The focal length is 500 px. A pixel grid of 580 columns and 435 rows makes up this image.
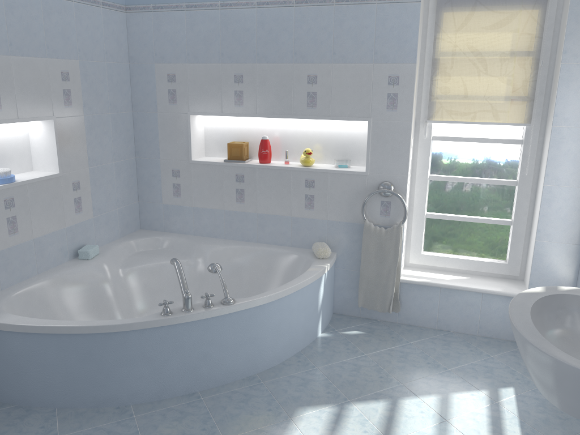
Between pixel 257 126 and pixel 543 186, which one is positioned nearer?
pixel 543 186

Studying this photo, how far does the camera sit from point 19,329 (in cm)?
234

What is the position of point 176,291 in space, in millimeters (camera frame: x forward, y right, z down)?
(3426, -775, 508)

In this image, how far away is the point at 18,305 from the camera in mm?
2681

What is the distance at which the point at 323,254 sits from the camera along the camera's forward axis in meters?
3.23

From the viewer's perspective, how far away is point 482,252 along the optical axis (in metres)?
3.28

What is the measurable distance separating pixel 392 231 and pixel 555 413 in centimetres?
130

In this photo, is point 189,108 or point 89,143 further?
point 189,108

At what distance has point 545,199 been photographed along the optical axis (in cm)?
289

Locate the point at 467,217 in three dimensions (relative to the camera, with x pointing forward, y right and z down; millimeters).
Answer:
(3248, 1148, -2)

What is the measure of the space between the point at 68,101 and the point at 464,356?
282 cm

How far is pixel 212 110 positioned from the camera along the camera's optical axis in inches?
135

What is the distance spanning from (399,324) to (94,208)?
2.18 meters

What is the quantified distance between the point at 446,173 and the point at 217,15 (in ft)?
5.90

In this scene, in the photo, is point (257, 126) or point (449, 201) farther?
point (257, 126)

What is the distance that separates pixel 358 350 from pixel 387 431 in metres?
0.72

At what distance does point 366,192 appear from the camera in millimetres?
3221

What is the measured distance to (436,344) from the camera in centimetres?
310

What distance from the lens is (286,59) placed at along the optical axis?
10.4 feet

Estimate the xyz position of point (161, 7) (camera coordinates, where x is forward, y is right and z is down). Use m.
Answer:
(3.37, -0.86, -1.41)

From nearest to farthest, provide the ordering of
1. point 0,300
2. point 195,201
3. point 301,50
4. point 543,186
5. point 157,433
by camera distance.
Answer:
point 157,433
point 0,300
point 543,186
point 301,50
point 195,201

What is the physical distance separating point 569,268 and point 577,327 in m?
1.36

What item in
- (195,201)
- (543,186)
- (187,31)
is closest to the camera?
(543,186)
